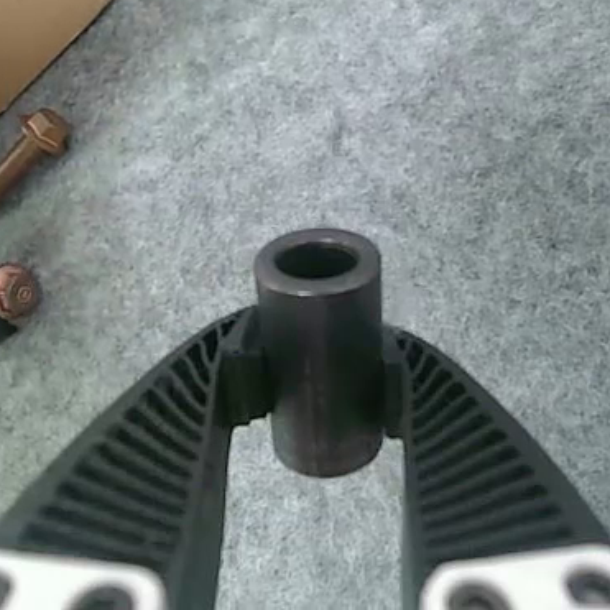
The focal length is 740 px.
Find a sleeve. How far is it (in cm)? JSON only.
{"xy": [318, 313], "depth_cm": 11.0}
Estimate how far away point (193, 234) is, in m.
0.260
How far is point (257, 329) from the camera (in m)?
0.128
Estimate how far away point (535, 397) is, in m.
0.207
